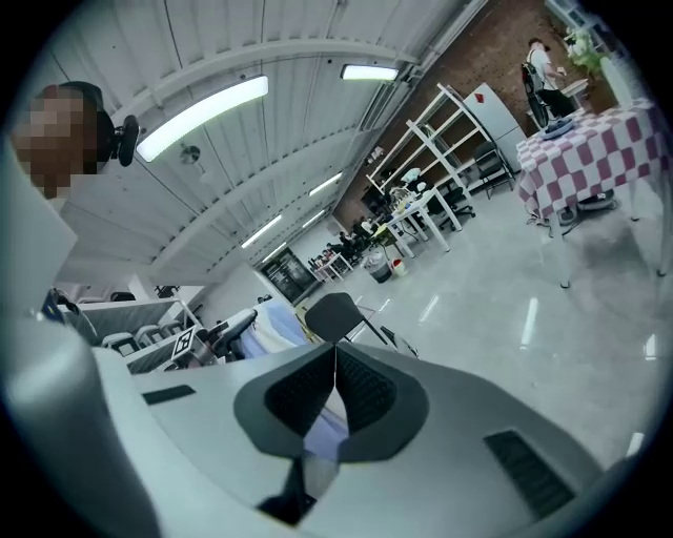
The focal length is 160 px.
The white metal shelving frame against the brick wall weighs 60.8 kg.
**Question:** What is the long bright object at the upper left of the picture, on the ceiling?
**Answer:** A ceiling light

**Question:** Point (392, 157) and point (461, 254): which one is nearer to the camera?
**Answer:** Point (461, 254)

**Question:** What's the depth of point (284, 290) in this frame, in cm? A rough figure will do. Don't use digits.
**Answer:** Four hundred fifty-five centimetres

**Question:** What distance separates the clothing at pixel (276, 319) from the camera, in cm? A rough figure will do. Don't use digits.
**Answer:** Thirty centimetres

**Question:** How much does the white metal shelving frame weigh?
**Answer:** 60.8 kg

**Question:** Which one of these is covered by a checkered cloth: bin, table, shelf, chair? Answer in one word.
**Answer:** Table

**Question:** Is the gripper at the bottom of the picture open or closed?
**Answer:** Closed, with the tips touching

**Question:** What's the range from the camera to point (461, 151), in cm? A rough figure will do. Don't use digits.
**Answer:** Two hundred forty-seven centimetres

